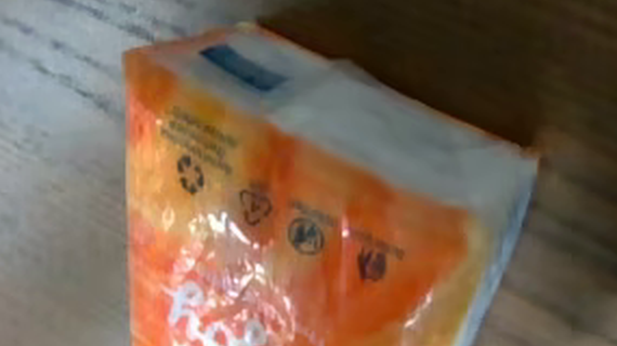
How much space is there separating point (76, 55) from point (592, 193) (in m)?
0.09

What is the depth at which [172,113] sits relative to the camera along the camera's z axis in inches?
3.59

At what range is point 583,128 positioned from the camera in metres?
0.09

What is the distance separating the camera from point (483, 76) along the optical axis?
91 mm

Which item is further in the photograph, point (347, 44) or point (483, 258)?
point (347, 44)

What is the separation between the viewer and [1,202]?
172 millimetres

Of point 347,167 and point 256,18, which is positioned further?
point 256,18

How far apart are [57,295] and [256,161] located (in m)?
0.11

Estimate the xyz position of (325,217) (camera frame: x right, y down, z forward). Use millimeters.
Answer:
(2, 5, 81)

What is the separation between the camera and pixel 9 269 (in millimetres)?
185

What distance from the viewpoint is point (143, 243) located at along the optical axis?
103mm

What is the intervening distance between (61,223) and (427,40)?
101 millimetres

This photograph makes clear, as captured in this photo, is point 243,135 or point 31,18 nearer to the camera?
point 243,135

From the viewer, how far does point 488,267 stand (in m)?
0.08

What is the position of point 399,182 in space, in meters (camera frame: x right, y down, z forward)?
(0.011, 0.001, 0.079)

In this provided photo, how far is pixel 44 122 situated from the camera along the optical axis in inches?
5.87

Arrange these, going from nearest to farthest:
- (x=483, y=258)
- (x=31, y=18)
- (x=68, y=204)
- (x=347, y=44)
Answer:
(x=483, y=258) → (x=347, y=44) → (x=31, y=18) → (x=68, y=204)

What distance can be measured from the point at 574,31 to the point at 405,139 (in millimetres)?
25

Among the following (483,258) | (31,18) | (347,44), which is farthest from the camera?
(31,18)

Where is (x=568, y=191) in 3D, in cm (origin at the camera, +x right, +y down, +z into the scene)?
(3.5, 0.3, 9.1)

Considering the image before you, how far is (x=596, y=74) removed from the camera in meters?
0.08

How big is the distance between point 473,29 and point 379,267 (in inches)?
1.32
